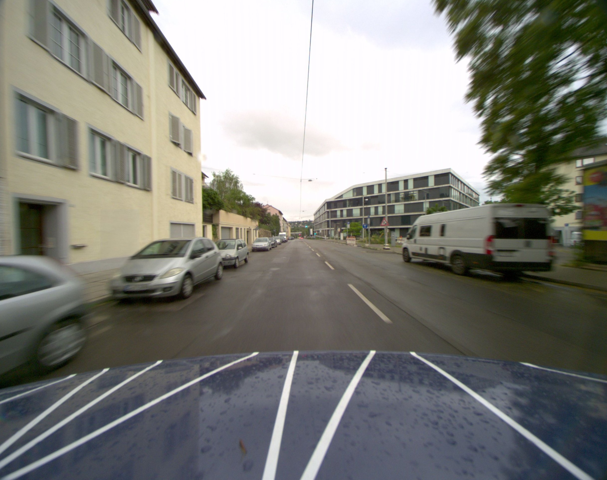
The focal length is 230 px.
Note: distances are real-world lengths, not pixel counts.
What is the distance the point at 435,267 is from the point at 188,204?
15381 mm

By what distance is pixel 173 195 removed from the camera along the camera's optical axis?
13909 mm

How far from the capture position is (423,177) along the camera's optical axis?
66151mm

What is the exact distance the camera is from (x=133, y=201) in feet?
34.4

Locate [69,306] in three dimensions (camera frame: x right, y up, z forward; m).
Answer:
(-3.02, -0.86, 2.84)

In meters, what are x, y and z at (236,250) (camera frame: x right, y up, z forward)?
(-3.40, -0.53, 11.34)

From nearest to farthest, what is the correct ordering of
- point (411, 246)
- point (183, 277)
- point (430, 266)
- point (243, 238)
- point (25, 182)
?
point (183, 277) < point (25, 182) < point (430, 266) < point (411, 246) < point (243, 238)

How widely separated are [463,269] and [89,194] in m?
14.0

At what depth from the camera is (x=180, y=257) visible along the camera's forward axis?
6.22 m

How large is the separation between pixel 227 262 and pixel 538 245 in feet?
37.1

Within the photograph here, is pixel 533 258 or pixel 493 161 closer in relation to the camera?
pixel 533 258

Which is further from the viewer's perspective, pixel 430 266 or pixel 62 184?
pixel 430 266

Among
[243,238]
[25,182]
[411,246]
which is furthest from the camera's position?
[243,238]

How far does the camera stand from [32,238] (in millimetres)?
7234

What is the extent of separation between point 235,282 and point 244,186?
145 feet

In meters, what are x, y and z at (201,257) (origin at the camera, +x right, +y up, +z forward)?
(-3.17, -0.56, 6.95)

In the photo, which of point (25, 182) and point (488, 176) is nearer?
point (25, 182)

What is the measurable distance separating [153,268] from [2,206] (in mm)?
4554

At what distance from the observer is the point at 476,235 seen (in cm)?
766

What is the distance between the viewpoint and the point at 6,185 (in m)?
5.79

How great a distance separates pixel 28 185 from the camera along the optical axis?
630 centimetres

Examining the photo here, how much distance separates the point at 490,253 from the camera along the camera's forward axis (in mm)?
7139

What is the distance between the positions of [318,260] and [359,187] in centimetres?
7335
